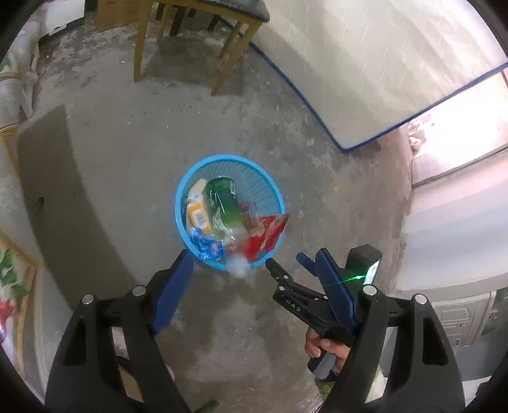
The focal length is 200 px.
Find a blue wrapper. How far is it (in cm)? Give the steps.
Position in the image: (210, 248)
Endpoints: (200, 229), (215, 260)
Size in pixels = sqrt((215 - 200)**2 + (260 - 229)**2) = 34 px
True size ~ 6.4 cm
Depth = focal length * true size / size in pixels = 200 * 6.4 / 34 = 37.6 cm
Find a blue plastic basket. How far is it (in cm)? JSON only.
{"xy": [256, 187], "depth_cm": 49.8}
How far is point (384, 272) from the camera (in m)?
1.034
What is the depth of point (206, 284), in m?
0.531
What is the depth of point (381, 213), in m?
1.156
